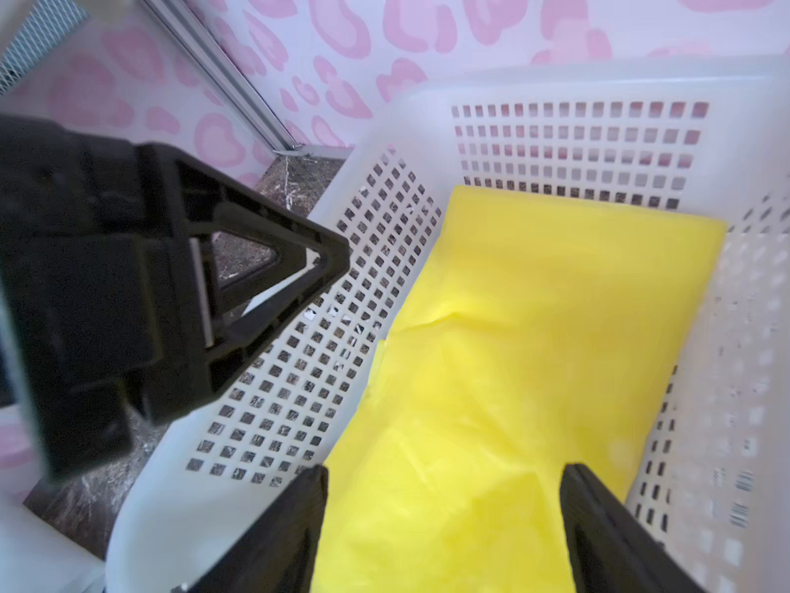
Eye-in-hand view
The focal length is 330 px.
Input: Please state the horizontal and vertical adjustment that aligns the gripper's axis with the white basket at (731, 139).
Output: 6.2 inches to the right, 3.1 inches up
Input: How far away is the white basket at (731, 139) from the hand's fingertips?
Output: 8.8 inches
